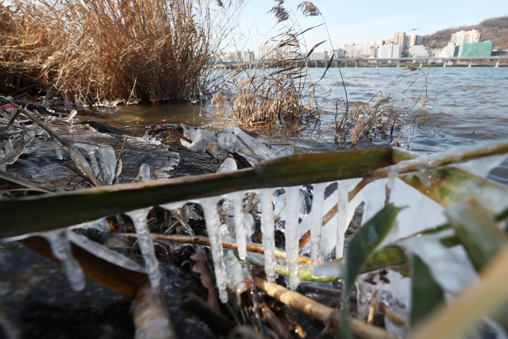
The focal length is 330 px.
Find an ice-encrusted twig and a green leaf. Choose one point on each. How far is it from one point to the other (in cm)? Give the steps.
Ice-encrusted twig: pixel (206, 243), depth ≈ 32.2 cm
Green leaf: pixel (367, 242), depth ≈ 18.3 cm
Difference in the image plane ≈ 11.5 cm
Depth difference = 32.2 - 18.3 = 13.9 cm
Total distance = √(difference in the image plane² + depth difference²) = √(11.5² + 13.9²) = 18.0 cm
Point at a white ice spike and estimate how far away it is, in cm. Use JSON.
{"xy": [216, 244], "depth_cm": 25.7}
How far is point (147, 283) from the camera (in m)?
0.249
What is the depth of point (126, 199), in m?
0.198
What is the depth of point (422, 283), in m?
0.154
